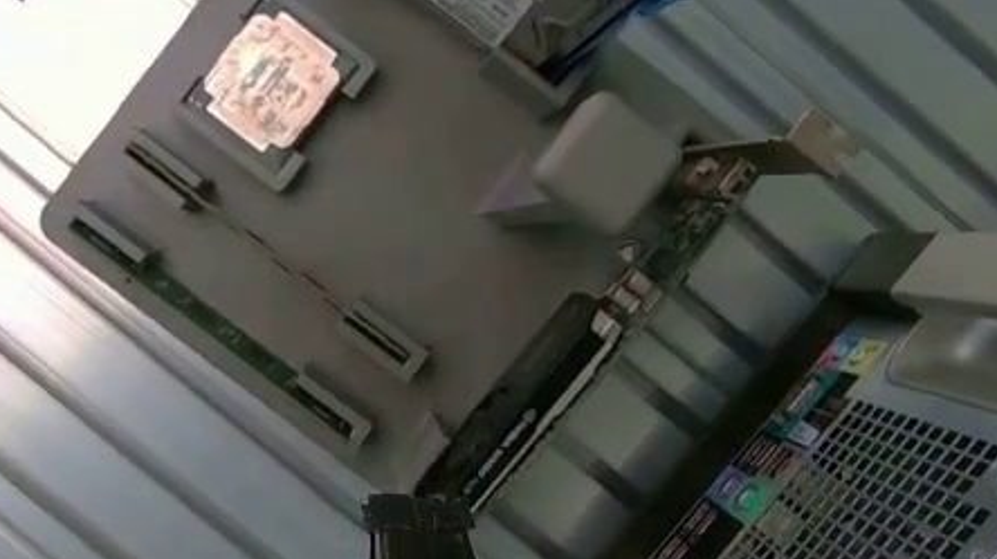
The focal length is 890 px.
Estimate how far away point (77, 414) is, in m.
0.37
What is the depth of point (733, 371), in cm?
37.4
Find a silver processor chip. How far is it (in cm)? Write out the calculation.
Position in the image: (272, 79)
Endpoints: (233, 130), (311, 31)
Size in pixels = √((311 - 233)² + (130 - 31)²) = 126 px
True size ≈ 4.9 cm
Depth = focal length × true size / size in pixels = 890 × 4.9 / 126 = 34.6 cm
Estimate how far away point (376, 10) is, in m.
0.36
